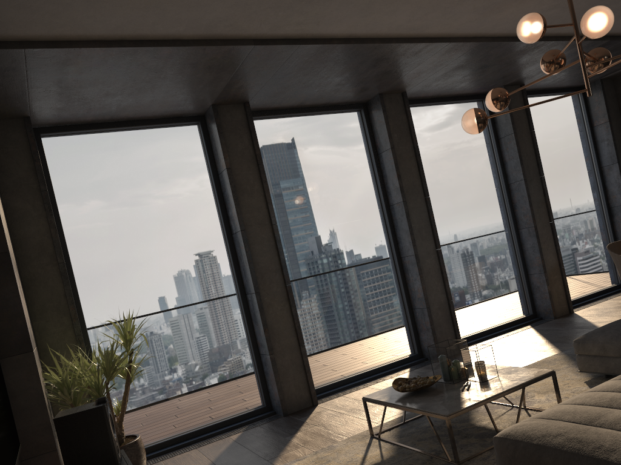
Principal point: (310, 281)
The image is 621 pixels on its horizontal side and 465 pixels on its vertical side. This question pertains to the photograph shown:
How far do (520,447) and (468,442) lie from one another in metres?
0.97

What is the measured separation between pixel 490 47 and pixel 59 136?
408 centimetres

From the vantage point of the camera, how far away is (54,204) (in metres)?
4.56

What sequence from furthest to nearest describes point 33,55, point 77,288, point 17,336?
1. point 77,288
2. point 33,55
3. point 17,336

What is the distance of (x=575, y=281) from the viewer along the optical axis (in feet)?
24.3

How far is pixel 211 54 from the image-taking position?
3919 millimetres

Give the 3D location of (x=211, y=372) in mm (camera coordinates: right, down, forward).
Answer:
(-936, 862, 5089)

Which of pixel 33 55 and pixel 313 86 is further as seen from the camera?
pixel 313 86

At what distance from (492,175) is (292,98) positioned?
3.00m

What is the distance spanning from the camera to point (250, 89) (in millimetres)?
4830

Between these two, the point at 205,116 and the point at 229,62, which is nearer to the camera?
the point at 229,62

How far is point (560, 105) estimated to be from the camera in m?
7.56

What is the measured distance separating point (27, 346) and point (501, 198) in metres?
5.78

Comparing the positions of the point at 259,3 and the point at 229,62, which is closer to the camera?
the point at 259,3

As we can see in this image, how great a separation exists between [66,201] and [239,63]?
1910 millimetres

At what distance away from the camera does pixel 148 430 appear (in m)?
4.80

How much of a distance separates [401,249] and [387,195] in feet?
2.11

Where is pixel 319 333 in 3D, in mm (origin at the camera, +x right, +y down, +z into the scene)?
(99, 551, 5624)

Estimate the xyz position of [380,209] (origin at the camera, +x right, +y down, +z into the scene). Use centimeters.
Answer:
(80, -82, 608)

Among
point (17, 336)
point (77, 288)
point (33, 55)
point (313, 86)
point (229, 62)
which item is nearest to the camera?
point (17, 336)

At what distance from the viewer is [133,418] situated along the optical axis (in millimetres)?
4749

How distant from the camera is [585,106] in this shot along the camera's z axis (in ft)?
25.4

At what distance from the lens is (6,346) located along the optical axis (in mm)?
3096
